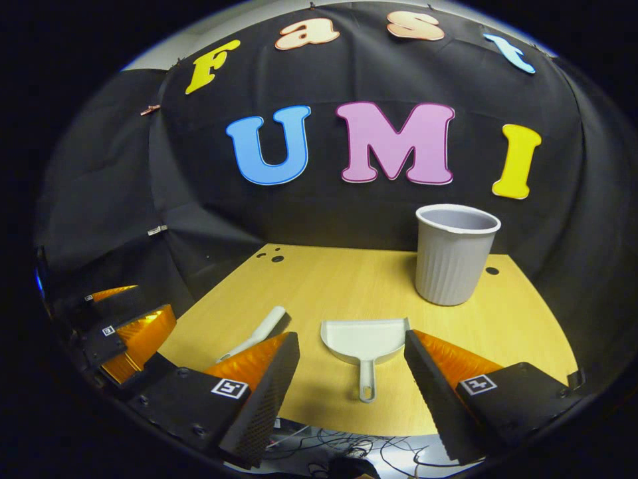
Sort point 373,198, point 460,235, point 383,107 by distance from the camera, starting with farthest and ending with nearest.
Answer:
point 373,198 > point 383,107 > point 460,235

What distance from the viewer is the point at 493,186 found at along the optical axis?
37.4 centimetres

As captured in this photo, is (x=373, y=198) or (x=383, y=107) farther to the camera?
(x=373, y=198)

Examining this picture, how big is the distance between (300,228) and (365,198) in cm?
21.7

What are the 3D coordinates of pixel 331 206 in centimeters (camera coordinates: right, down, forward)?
(3.3, -9.9, 55.5)

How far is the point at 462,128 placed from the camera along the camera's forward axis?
0.333 metres

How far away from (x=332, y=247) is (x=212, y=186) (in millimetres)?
457

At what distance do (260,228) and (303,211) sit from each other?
17.4 cm

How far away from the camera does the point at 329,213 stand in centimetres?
56.8

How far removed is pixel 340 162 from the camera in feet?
1.573

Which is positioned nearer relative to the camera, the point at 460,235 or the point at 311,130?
the point at 460,235

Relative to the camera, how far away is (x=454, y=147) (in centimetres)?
36.6

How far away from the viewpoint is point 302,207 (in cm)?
58.0

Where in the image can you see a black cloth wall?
(108, 199)

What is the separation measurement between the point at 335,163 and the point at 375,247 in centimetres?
28.0

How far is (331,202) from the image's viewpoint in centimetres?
55.0

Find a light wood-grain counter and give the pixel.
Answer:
(334, 285)

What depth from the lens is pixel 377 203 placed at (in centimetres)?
51.1

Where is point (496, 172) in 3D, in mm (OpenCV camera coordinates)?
(416, -190, 353)
